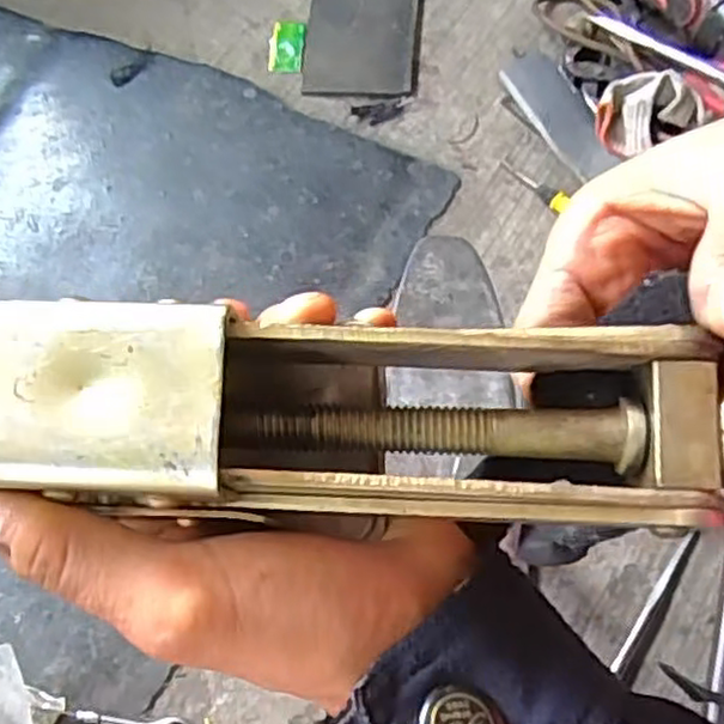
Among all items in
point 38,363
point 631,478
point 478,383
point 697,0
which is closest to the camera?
point 38,363

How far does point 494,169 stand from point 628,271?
1.915 feet

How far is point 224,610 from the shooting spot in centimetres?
18.2

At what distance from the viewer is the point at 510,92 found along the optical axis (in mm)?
823

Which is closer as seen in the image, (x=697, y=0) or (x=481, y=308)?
(x=481, y=308)

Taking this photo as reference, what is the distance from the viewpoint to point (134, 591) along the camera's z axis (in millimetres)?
180

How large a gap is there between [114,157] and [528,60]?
411 millimetres

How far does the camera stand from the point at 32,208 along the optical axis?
0.760m

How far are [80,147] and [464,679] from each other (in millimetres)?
723

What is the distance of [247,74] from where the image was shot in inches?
33.01

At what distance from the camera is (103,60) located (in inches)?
32.56

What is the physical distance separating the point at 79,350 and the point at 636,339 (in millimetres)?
126

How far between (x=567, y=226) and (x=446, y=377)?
10.7 centimetres

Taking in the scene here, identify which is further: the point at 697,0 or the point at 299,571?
the point at 697,0

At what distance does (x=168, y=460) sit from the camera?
0.174 meters

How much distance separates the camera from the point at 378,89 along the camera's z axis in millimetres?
831

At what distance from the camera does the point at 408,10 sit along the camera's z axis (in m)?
0.865

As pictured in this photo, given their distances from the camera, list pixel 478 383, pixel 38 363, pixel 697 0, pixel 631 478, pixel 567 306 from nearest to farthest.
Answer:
pixel 38 363
pixel 631 478
pixel 567 306
pixel 478 383
pixel 697 0

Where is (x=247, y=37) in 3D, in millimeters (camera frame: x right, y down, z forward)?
(-120, -328, 856)

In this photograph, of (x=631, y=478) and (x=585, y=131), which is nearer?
(x=631, y=478)

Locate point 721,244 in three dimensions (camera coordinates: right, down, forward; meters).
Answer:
(0.085, -0.027, 0.208)

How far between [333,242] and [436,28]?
0.264 metres

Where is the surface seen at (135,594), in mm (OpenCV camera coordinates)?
(-51, 53, 180)
